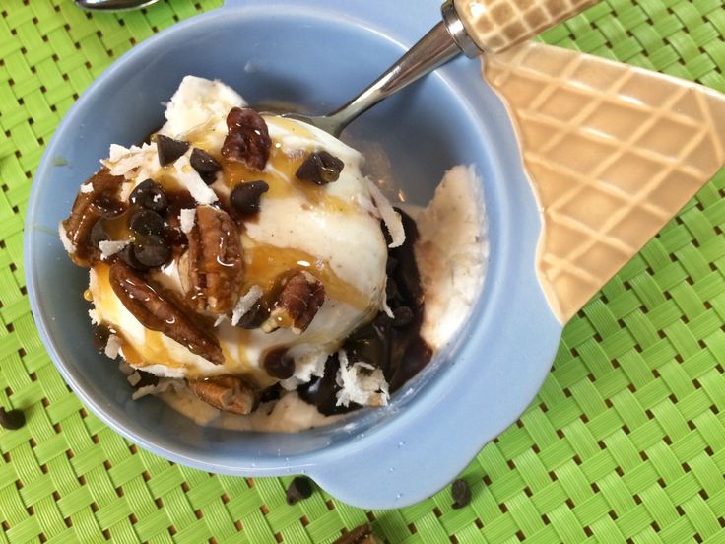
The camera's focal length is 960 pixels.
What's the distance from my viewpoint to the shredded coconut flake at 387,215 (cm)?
22.1 centimeters
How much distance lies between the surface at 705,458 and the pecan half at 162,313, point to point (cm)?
13.2 centimeters
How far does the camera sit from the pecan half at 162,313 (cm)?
19.2 centimeters
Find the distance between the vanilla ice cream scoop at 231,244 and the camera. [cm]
18.9 centimeters
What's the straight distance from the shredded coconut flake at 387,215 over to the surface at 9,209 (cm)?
9.9 centimeters
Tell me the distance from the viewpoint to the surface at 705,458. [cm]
22.9 centimeters
